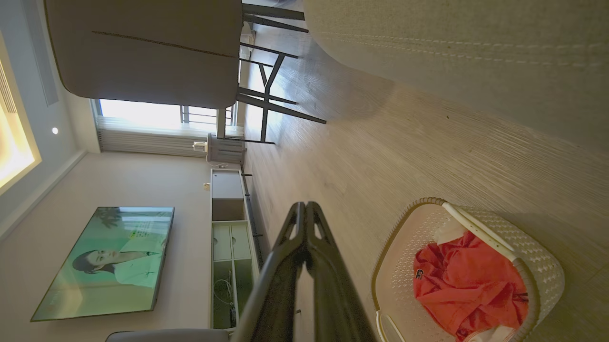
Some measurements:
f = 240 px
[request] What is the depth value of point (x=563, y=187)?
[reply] about 0.332 meters
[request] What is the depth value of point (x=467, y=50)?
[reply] about 0.158 meters
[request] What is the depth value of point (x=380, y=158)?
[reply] about 0.731 meters
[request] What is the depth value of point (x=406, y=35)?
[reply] about 0.194 meters
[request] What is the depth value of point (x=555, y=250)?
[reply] about 0.336 meters
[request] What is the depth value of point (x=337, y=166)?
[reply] about 0.994 meters
